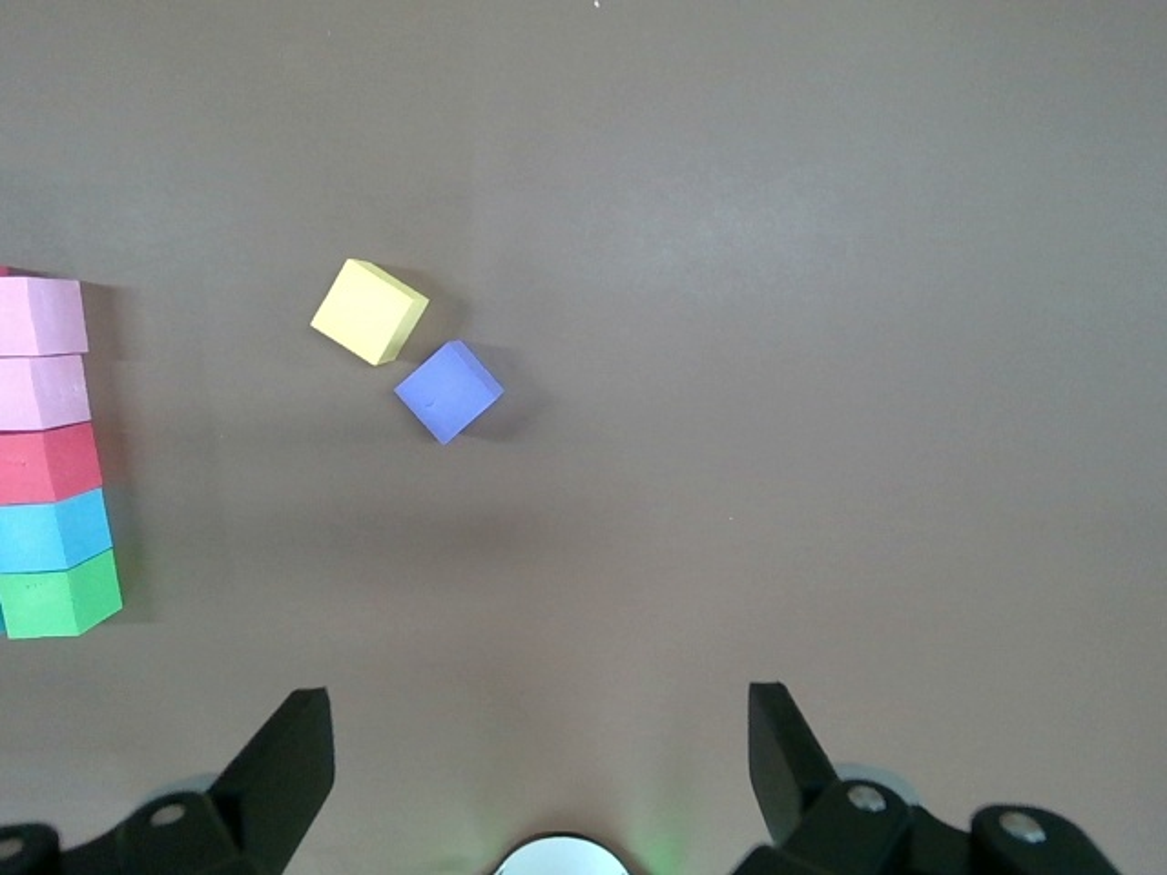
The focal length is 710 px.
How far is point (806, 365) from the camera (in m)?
0.62
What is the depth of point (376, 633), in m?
0.67
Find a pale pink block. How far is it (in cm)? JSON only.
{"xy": [42, 391], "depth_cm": 57.9}
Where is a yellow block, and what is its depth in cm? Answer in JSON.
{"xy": [371, 310], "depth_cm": 55.5}
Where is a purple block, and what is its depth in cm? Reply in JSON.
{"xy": [447, 392], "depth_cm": 56.8}
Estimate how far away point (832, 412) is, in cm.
63.1
